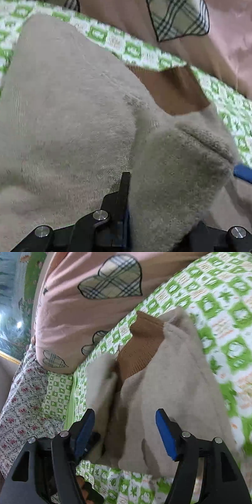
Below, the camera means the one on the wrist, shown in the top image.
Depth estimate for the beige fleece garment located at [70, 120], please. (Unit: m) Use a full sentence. Measured from the camera, the beige fleece garment located at [70, 120] is 0.16 m away.
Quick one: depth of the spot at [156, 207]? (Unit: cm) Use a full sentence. In camera coordinates, the spot at [156, 207] has a depth of 7 cm.
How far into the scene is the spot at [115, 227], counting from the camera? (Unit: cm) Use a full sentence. The range from the camera to the spot at [115, 227] is 7 cm.
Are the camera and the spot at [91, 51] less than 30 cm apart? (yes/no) Yes.
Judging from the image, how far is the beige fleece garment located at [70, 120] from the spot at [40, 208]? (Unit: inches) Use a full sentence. The vector from the beige fleece garment located at [70, 120] to the spot at [40, 208] has a length of 3 in.
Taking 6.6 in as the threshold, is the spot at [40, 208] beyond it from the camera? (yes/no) No.
